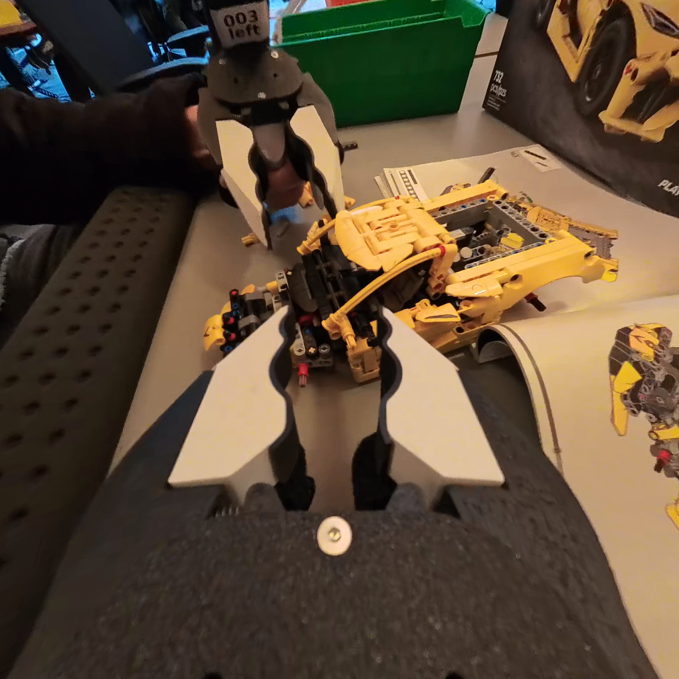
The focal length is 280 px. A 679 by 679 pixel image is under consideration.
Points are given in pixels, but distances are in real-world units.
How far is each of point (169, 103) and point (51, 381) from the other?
0.29m

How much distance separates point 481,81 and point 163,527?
709 millimetres

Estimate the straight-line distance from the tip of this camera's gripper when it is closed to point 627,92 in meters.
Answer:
0.35

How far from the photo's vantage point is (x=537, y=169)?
31.5cm

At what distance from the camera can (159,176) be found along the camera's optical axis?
13.47 inches

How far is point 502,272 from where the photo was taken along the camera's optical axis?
0.545 ft

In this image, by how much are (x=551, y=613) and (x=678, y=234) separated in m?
0.31

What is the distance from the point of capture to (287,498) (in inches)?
6.41

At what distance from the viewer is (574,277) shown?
0.720 ft

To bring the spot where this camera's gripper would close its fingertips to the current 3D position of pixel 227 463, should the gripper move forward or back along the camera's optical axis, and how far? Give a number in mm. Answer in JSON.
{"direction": "back", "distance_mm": 87}

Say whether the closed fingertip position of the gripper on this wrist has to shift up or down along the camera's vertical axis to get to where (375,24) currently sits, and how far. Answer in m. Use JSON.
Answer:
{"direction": "up", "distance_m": 0.525}

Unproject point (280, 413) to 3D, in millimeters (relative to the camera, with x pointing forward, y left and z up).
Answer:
(78, 16, -20)

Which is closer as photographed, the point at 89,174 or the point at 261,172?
the point at 261,172

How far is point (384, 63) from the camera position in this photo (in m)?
0.38

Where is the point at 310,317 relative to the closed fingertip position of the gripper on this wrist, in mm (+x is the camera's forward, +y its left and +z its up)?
(37, 19, 0)

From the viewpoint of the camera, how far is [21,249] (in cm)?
39.5

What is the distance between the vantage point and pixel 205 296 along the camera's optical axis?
10.47 inches

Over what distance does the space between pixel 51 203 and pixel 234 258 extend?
0.26 meters

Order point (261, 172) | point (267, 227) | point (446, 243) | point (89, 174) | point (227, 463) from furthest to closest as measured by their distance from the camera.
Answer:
point (89, 174)
point (261, 172)
point (267, 227)
point (446, 243)
point (227, 463)

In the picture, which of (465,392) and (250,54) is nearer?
(465,392)

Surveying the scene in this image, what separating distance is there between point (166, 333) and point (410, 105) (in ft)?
1.53

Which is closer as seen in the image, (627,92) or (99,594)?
(99,594)

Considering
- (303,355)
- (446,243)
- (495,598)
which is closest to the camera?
(495,598)

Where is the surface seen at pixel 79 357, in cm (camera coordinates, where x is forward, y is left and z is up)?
(21.1, 19.2, -1.3)

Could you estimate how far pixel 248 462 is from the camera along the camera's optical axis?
65 millimetres

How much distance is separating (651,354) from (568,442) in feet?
0.22

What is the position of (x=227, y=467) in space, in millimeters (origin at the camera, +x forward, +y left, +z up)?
(65, 25, -29)
